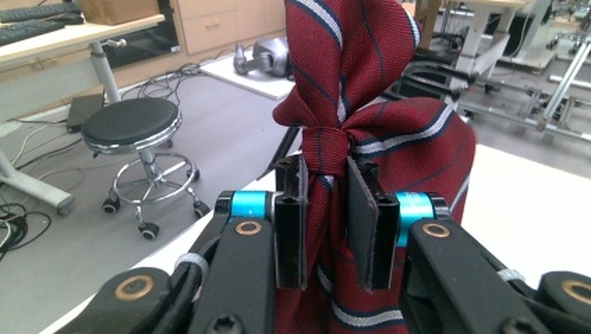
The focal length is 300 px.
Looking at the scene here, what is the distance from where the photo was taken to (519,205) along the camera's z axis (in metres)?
0.40

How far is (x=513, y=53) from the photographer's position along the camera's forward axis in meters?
2.75

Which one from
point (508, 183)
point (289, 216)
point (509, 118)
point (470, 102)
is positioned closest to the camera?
point (289, 216)

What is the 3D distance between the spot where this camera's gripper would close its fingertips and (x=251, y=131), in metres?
1.68

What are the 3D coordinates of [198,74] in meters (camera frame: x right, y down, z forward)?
(-0.786, -0.751, 2.447)

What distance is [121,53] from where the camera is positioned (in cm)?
215.0

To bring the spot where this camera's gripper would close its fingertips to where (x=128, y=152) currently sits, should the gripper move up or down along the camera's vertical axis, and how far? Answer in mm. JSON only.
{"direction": "up", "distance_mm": 54}

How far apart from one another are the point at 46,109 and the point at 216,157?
1268 mm

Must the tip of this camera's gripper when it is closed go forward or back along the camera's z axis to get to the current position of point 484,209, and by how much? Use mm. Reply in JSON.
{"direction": "forward", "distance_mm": 281}

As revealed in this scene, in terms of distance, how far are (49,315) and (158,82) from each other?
1796mm

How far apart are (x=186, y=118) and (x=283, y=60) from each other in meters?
0.83

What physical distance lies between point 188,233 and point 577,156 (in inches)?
80.06

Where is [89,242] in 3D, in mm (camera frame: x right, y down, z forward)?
(-762, 282, 1112)

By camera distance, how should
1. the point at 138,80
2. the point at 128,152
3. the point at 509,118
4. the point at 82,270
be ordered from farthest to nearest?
the point at 138,80 > the point at 509,118 > the point at 82,270 > the point at 128,152

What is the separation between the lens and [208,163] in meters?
1.52

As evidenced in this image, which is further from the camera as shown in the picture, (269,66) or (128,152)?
(269,66)

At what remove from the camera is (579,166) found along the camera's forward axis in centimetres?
152.8

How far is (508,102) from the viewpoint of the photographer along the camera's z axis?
82.76 inches

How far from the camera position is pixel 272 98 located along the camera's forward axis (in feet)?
6.86

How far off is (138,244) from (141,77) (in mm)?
1640

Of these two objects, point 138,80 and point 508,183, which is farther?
point 138,80

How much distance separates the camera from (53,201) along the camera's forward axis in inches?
47.09

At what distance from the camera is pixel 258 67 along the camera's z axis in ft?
7.55

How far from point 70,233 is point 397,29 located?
4.632 ft

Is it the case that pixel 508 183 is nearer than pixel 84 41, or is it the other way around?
pixel 508 183

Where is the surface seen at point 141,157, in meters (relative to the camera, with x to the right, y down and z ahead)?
(-0.587, -0.034, 1.147)

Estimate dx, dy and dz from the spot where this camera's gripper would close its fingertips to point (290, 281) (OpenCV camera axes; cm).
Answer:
(-1.1, 2.4, -3.1)
